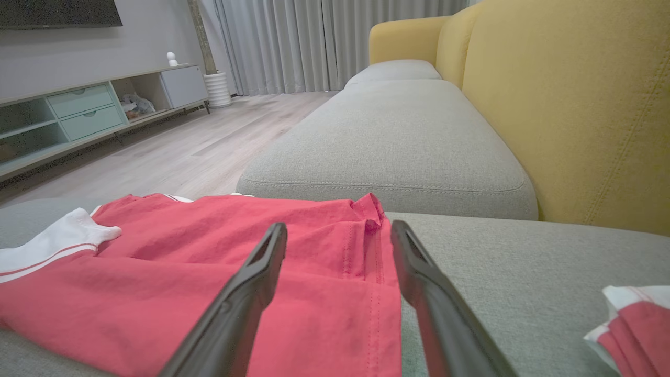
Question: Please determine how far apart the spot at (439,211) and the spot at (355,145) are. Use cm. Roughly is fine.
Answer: 21cm

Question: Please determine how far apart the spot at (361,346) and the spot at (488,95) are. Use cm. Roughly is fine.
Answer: 87cm

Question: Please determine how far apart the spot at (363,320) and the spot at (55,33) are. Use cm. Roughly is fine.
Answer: 278cm

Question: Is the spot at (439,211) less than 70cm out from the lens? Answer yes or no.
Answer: yes

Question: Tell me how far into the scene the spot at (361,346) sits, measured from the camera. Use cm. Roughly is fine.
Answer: 14cm

